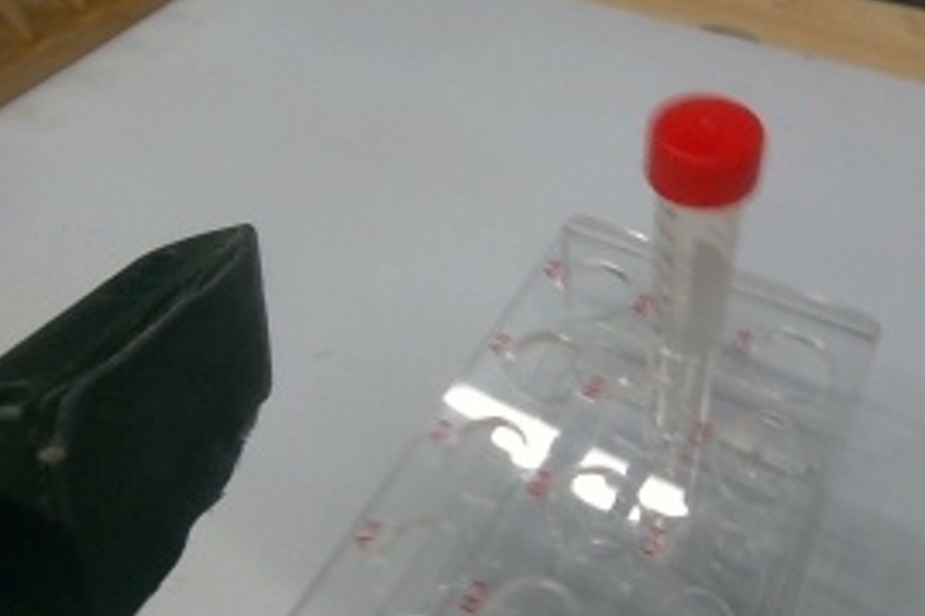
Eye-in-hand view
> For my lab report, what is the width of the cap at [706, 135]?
0.019 m
